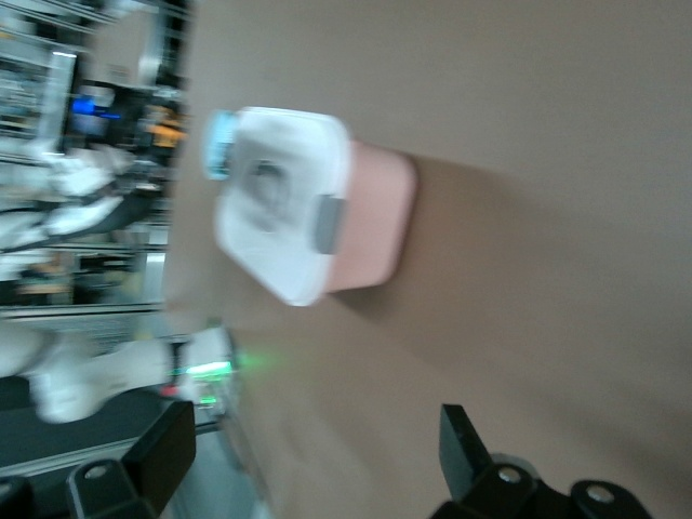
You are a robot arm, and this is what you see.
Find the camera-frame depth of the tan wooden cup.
no tan wooden cup in view
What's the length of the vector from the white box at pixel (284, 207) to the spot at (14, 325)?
663mm
